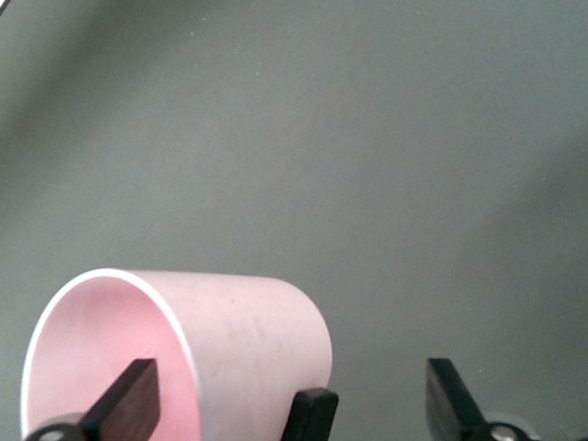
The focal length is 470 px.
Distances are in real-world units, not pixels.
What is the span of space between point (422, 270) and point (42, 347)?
42.5 cm

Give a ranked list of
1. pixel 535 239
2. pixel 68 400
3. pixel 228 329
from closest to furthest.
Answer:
pixel 228 329
pixel 68 400
pixel 535 239

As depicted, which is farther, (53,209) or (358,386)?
(53,209)

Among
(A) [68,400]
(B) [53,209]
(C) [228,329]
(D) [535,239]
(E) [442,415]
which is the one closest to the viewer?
(E) [442,415]

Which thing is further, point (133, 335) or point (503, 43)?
point (503, 43)

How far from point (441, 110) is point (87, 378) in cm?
42.1

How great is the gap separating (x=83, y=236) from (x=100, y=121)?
0.545ft

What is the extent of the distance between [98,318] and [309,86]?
389mm

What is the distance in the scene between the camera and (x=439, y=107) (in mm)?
490

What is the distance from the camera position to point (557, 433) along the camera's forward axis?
532mm

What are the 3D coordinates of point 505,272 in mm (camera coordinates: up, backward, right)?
(-58, -510, 236)

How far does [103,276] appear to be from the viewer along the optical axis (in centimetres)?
18.1

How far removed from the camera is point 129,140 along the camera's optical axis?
0.605m

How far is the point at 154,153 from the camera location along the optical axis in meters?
0.598

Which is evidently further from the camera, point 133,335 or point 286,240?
point 286,240

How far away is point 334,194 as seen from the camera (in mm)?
543

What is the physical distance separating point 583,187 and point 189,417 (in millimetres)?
452

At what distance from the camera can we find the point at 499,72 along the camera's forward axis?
0.465m

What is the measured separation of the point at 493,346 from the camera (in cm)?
53.2

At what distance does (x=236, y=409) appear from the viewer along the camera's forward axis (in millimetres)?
155

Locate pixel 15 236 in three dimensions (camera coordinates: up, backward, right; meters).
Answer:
(-0.024, -0.700, -0.410)

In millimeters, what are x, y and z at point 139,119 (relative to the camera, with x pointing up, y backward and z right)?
(127, -594, -195)

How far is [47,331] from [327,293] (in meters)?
0.410
